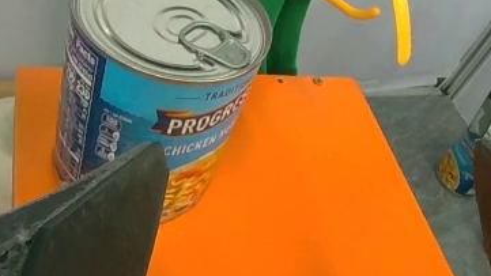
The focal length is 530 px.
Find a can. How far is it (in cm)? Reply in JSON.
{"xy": [170, 37], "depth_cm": 21.9}
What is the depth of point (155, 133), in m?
0.216
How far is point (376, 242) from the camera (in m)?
0.323
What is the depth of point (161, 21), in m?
0.224
